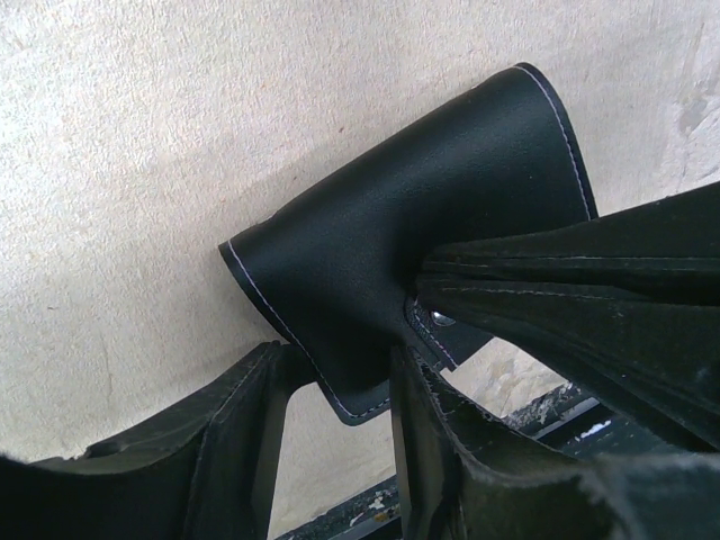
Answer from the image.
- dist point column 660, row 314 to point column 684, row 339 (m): 0.006
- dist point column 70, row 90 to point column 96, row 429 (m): 0.097
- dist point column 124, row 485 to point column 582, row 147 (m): 0.185
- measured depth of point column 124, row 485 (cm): 4.7
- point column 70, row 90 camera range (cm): 11.6
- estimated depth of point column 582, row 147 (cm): 18.2
